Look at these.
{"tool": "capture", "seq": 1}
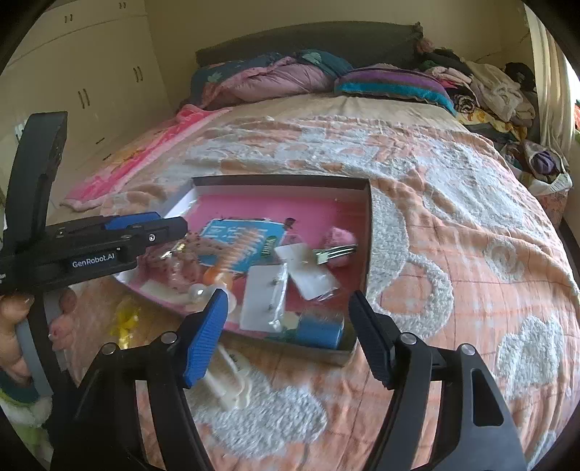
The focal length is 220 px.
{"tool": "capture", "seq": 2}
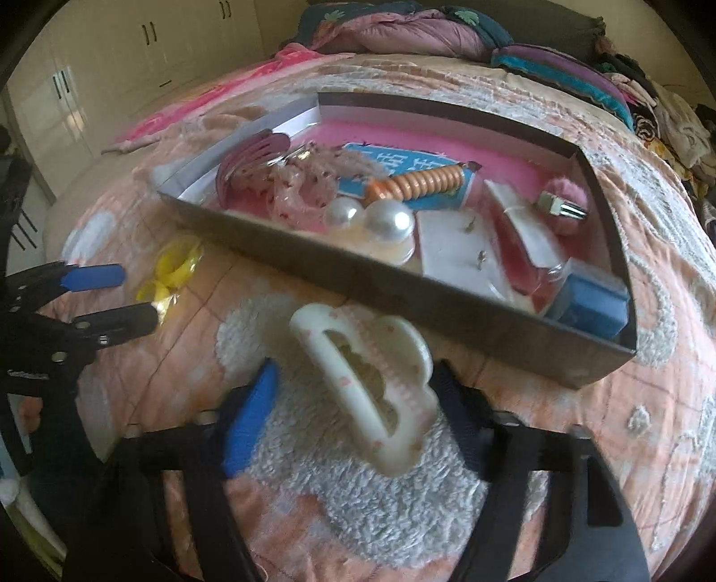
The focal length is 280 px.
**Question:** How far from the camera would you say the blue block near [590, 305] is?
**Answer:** 73 mm.

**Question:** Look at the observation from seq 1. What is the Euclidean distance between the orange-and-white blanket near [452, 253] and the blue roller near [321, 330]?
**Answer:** 185 mm.

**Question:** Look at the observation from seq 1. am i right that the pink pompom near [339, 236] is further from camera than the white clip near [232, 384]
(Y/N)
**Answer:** Y.

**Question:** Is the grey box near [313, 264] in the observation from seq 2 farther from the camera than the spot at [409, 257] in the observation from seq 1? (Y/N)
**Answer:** N.

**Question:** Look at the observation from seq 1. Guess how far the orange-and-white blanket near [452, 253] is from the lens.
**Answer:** 205 mm.

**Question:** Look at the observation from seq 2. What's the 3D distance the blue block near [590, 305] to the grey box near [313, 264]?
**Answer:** 117 mm.

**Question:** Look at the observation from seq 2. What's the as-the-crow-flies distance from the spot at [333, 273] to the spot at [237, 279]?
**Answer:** 68 mm.

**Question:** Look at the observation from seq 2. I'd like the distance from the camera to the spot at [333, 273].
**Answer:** 120 mm.

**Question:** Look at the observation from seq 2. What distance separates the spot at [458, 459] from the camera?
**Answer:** 94 mm.

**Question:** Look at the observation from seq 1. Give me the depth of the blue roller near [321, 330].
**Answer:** 141 mm.

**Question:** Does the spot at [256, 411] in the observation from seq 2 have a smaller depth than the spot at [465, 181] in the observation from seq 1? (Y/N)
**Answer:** Y.

